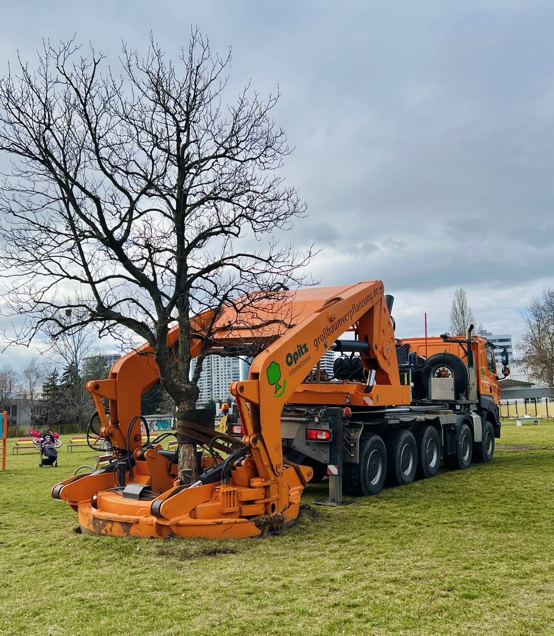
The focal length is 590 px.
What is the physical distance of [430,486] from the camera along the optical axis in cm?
959

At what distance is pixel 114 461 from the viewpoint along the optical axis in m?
7.63

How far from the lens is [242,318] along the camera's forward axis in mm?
8609

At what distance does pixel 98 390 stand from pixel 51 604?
368 cm

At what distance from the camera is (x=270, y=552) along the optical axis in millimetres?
5656

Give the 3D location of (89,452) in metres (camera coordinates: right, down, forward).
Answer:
(-6.96, 4.98, 21.81)

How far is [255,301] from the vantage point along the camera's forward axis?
794 centimetres

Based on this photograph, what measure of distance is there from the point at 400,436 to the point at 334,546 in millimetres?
3881

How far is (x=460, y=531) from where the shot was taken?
6426mm

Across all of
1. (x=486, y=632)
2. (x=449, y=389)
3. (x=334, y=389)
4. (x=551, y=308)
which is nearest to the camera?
(x=486, y=632)

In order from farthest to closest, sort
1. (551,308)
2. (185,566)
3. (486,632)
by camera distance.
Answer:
(551,308) → (185,566) → (486,632)

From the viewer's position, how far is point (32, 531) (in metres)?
7.23

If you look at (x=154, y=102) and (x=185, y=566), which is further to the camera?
(x=154, y=102)

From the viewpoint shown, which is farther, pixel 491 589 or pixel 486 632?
pixel 491 589

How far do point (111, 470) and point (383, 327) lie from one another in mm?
4506

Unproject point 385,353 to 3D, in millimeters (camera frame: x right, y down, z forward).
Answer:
(1704, 550, 9234)

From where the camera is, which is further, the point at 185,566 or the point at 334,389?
the point at 334,389

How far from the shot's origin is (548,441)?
19.2m

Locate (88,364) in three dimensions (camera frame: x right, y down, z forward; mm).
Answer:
(-15703, 3898, 49094)

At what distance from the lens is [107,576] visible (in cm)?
504

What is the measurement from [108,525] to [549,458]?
10.9 meters

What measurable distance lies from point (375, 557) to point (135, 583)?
2.17 metres

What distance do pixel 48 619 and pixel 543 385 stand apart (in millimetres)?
64265
